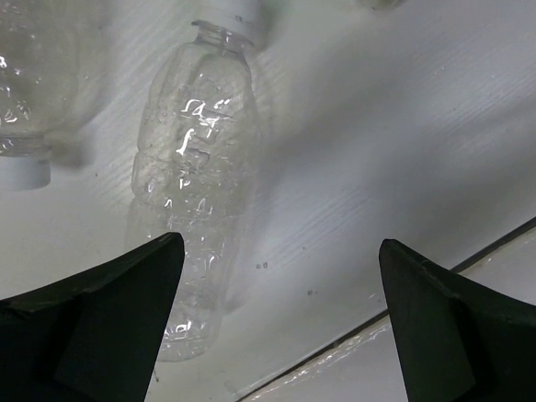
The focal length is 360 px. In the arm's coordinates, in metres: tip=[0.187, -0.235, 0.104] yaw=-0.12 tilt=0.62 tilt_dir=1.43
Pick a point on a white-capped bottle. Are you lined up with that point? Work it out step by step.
White-capped bottle: at (199, 146)
Going straight down, the gripper lands at: (284, 192)
Offset right in the picture ≈ -0.054 m
Offset up in the picture ≈ 0.030 m
Picture right, in the arm's axes = (cos(yaw), sin(yaw)) = (cos(-0.12), sin(-0.12)) = (0.993, -0.120)
Picture up, in the arm's axes = (-sin(yaw), cos(yaw)) = (0.120, 0.993)
Move = offset right × picture right + offset up × picture up = -0.054 × (0.993, -0.120) + 0.030 × (0.120, 0.993) = (-0.050, 0.036) m
New position = tip + move = (0.187, -0.235) + (-0.050, 0.036) = (0.137, -0.199) m
Distance to move = √((-0.050)² + 0.036²) = 0.062 m
Lined up (within 0.02 m)? 0.062 ≥ 0.02, so no
